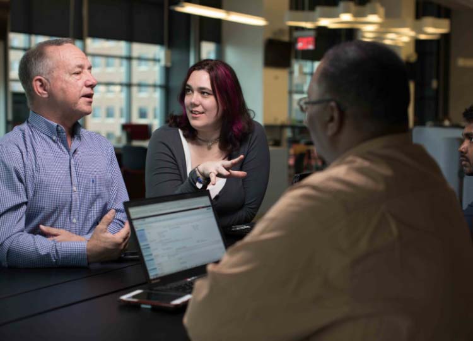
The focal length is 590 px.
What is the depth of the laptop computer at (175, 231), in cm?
161.6
